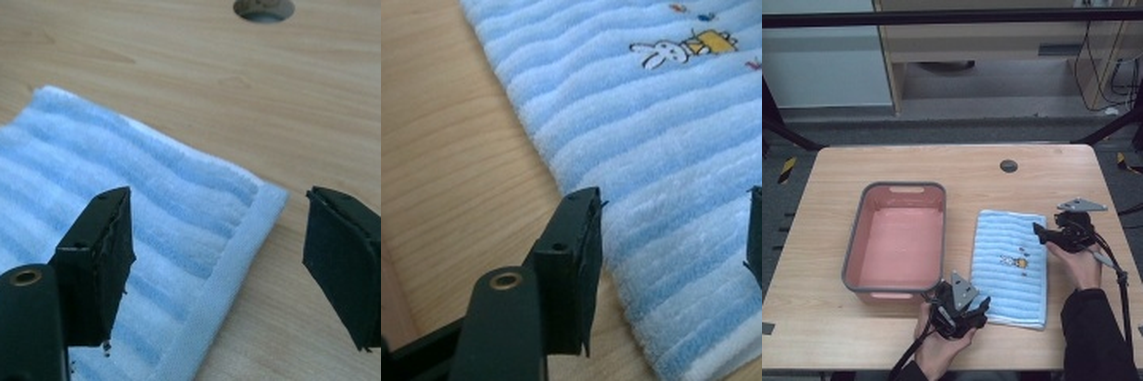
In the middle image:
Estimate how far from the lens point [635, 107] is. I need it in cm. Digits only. 15.7
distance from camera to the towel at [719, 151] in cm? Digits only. 14.0
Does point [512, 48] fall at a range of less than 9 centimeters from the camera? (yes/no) no
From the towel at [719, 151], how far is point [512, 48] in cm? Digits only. 11.9
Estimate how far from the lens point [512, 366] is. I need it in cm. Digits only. 5.1
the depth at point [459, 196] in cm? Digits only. 16.6
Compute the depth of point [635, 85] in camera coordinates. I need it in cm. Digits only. 16.5
